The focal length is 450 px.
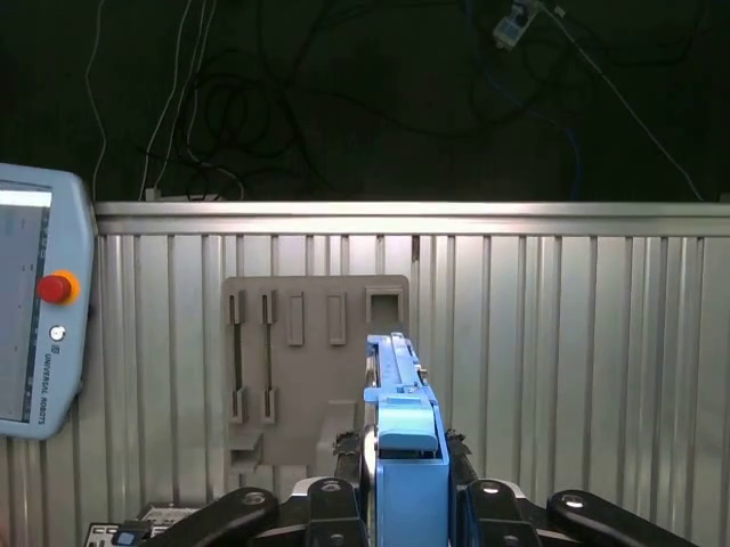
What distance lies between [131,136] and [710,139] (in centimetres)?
171.7

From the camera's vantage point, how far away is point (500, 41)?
1.279m

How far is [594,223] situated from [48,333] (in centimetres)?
61.2

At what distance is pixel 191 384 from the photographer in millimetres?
522

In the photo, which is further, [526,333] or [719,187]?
[719,187]

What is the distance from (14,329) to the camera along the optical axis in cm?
48.8

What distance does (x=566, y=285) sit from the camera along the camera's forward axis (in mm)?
507

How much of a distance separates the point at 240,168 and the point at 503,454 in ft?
3.697

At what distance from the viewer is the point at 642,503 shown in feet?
1.694

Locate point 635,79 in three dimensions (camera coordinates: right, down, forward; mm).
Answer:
(781, -576, 1285)

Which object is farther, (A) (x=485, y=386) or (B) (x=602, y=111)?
(B) (x=602, y=111)

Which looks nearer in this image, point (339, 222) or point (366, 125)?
point (339, 222)

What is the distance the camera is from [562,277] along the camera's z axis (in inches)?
19.93

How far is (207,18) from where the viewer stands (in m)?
1.330

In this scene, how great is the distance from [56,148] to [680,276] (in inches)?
64.14

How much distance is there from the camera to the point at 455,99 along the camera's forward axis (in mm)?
1301

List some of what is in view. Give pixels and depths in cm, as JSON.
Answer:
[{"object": "pale blue control tablet", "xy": [33, 307], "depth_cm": 48.5}, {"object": "grey slotted plate", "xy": [295, 366], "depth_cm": 50.8}, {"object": "ribbed metal tabletop", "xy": [593, 342], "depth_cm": 50.9}, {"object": "red button", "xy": [55, 286], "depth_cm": 46.1}]

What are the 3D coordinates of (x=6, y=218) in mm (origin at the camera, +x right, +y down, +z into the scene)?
(-387, -66, 482)
